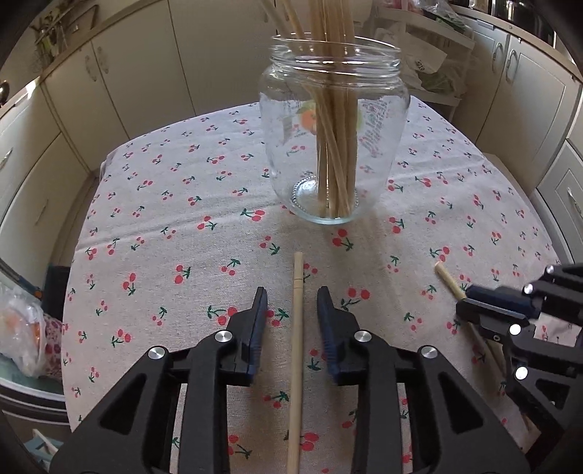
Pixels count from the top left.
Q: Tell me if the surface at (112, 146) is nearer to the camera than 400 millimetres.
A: Nope
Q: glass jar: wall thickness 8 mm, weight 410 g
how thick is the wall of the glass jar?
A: 8 mm
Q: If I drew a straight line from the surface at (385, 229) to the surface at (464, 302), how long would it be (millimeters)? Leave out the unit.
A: 79
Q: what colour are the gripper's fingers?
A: black
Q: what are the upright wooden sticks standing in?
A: they're standing in the clear glass jar.
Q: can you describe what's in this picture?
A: black robot grippers are over a table with a cherry-patterned cloth, with thin wooden sticks lying on it and more standing in a clear glass container, and pale cabinets behind.
